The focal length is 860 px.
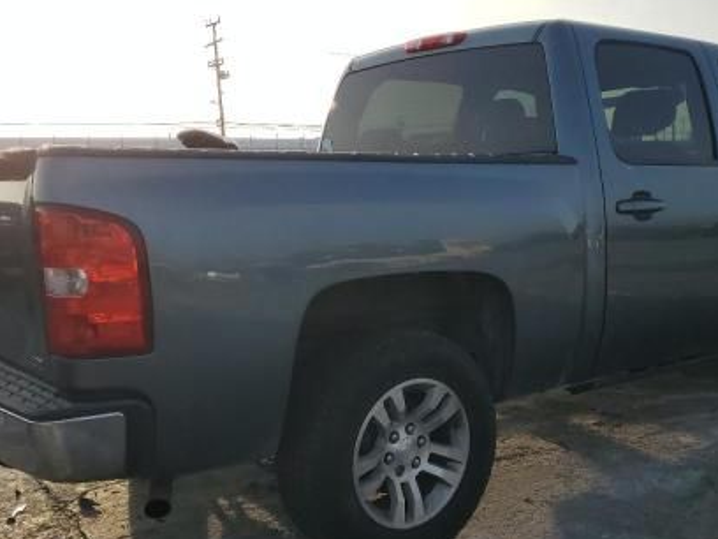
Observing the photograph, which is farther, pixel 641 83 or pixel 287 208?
pixel 641 83

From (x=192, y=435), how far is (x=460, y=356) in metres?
0.98

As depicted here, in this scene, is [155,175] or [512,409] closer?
[155,175]

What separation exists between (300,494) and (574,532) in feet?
3.75

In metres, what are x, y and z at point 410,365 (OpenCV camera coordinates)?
(0.17, 0.32, 2.87)

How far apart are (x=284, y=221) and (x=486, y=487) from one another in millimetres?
1482

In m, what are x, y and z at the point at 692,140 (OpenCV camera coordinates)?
(1.55, -0.60, 3.94)

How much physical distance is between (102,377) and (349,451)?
2.71 feet

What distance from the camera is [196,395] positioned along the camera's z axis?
8.08ft

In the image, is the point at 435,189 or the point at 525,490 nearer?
the point at 435,189

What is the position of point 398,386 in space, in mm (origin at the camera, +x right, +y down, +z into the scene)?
(133, 391, 2855)

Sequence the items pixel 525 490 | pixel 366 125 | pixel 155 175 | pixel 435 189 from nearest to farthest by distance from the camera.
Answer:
1. pixel 155 175
2. pixel 435 189
3. pixel 525 490
4. pixel 366 125

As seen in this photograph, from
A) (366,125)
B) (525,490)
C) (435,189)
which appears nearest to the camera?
(435,189)

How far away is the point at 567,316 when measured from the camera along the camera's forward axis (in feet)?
10.8

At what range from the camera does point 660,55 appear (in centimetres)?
395

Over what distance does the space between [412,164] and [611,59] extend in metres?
1.33

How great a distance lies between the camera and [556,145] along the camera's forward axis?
11.1 feet

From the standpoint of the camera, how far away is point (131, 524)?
11.4 ft

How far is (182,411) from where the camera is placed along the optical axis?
2.45m

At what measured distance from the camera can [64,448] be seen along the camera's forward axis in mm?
2296

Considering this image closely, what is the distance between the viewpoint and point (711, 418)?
455 cm

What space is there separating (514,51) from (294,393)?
1.77m

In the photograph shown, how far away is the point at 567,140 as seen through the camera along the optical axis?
336 cm
